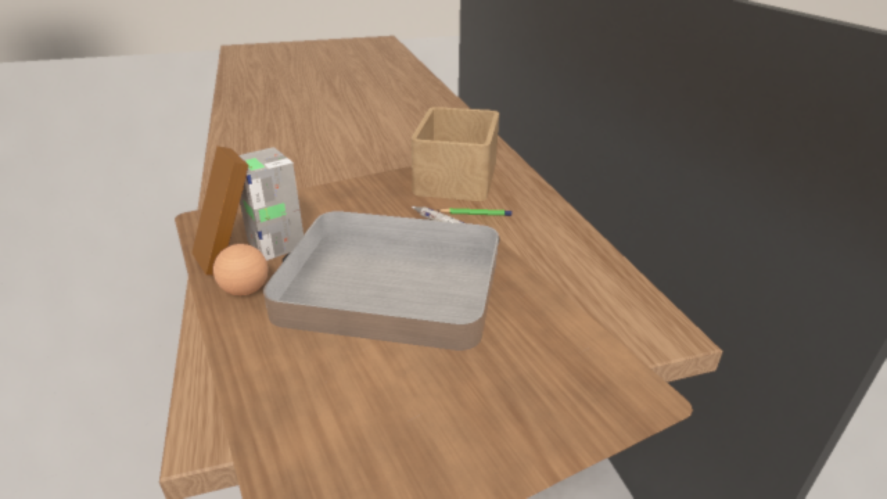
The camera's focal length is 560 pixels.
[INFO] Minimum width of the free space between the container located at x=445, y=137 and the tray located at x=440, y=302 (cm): 13 centimeters
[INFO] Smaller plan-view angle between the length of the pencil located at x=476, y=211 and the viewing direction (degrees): 86 degrees
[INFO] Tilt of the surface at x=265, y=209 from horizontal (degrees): 90 degrees
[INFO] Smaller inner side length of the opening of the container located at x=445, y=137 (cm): 10 centimeters
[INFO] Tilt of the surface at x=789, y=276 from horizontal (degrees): 90 degrees
